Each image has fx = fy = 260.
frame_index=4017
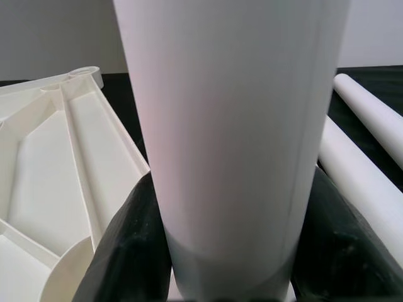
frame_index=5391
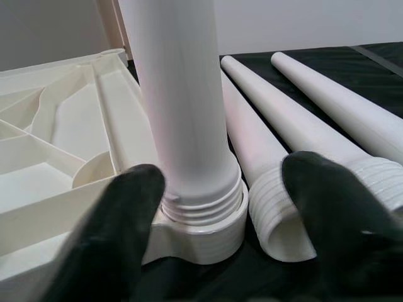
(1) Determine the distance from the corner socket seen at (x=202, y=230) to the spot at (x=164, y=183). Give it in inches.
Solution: 1.5
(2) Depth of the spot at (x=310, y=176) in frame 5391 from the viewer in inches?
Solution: 3.2
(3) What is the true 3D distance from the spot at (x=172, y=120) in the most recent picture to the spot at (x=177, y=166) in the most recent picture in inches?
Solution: 0.9
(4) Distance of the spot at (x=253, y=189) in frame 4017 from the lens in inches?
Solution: 2.0
